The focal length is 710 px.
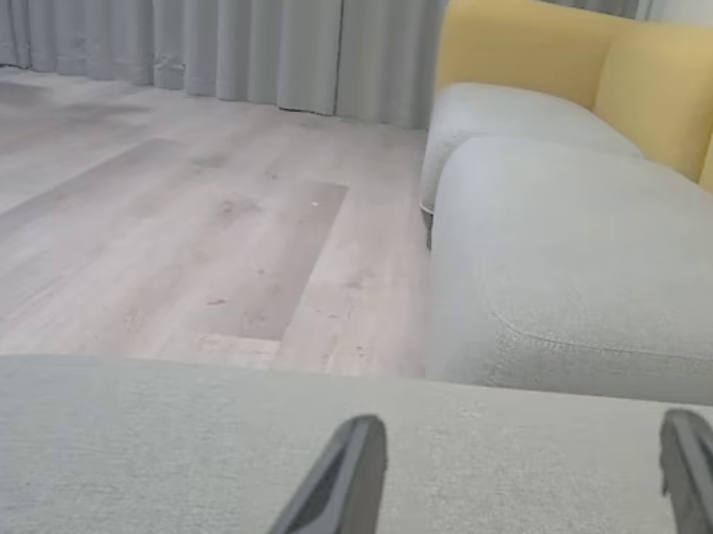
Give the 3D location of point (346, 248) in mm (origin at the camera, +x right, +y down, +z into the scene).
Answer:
(-20, -43, 1882)

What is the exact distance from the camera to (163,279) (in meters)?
1.58

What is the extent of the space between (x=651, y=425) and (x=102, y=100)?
326.1cm

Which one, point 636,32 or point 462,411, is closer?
point 462,411

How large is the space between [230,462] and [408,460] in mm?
92

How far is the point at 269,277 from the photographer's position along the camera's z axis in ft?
5.42

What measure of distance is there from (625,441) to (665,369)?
11.04 inches

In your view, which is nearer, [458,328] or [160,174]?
[458,328]

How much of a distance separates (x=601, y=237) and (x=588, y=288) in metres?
0.19

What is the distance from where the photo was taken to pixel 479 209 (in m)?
1.06

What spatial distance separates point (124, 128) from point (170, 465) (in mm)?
2680

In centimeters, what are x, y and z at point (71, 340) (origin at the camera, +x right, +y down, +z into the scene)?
(-46.1, 12.7, 129.2)

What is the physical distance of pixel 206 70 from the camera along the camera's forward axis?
3801 mm

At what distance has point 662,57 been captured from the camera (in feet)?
6.41

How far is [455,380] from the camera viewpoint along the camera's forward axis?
28.72 inches

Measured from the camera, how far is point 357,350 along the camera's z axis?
1353 millimetres

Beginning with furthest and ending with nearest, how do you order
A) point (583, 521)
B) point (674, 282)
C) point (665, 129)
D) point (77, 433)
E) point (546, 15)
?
1. point (546, 15)
2. point (665, 129)
3. point (674, 282)
4. point (77, 433)
5. point (583, 521)

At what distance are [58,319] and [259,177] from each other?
1.17 metres

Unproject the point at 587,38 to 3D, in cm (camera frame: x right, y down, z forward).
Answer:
(87.2, -87.3, 271.9)

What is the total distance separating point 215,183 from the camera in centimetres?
231.9

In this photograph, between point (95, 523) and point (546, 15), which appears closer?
point (95, 523)

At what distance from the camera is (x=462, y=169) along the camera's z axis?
4.623ft

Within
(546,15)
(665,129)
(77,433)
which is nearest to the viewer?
(77,433)
